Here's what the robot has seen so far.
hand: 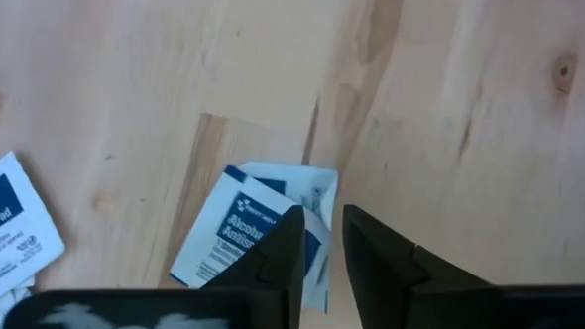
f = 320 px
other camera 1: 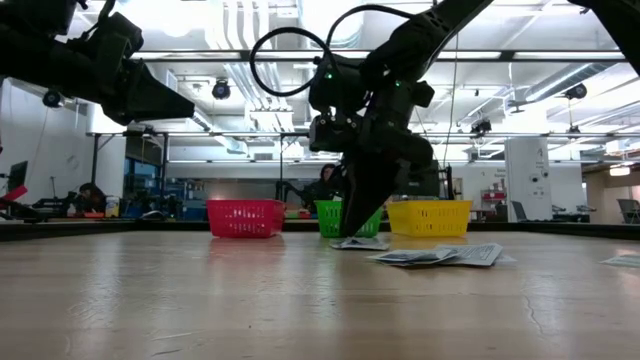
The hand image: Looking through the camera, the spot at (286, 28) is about 12.7 centimeters away.
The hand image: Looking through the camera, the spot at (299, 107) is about 12.5 centimeters away.
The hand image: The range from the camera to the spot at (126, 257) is 12.9 centimeters.
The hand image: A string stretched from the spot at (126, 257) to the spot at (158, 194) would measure 2.8 centimeters.
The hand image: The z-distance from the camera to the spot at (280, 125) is 12.5 centimeters.
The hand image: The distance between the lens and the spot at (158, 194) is 12.9 centimeters.
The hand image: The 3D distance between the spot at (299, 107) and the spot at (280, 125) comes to 1.0 centimeters.
